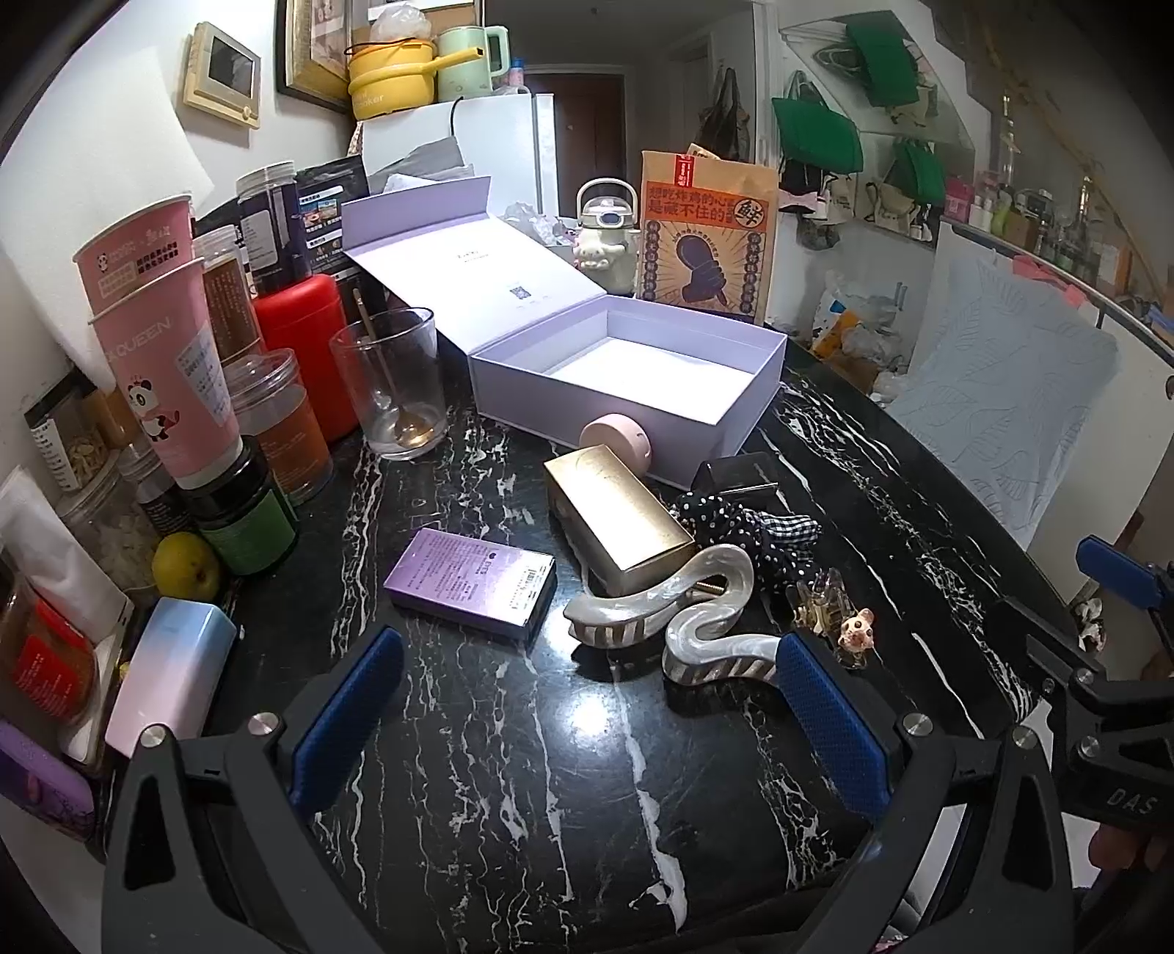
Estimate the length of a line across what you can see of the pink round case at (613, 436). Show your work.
Physical size: about 4.8 cm
Endpoints: (588, 423), (652, 456)
Size in pixels = sqrt((652 - 588)^2 + (456 - 423)^2) = 72 px
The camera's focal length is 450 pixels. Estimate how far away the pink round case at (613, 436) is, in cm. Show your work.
Distance from the camera = focal length * physical size / size in pixels = 450 * 4.8 / 72 = 30.0 cm
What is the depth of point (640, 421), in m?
0.304
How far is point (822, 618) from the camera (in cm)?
20.1
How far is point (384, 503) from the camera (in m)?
0.313
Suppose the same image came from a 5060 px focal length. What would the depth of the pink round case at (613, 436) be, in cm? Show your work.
Distance from the camera = focal length * physical size / size in pixels = 5060 * 4.8 / 72 = 337.3 cm
